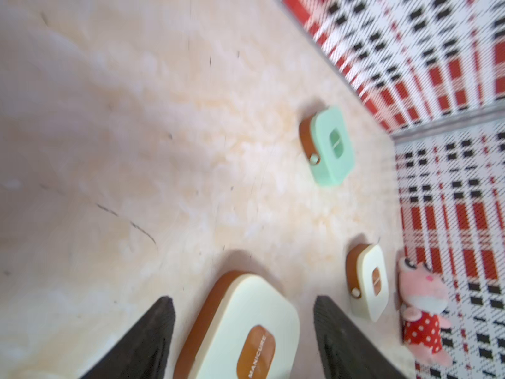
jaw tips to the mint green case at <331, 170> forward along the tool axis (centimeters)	22
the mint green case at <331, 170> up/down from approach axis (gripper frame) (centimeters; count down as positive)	3
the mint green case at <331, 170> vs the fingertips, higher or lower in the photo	higher
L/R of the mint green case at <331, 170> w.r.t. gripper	right
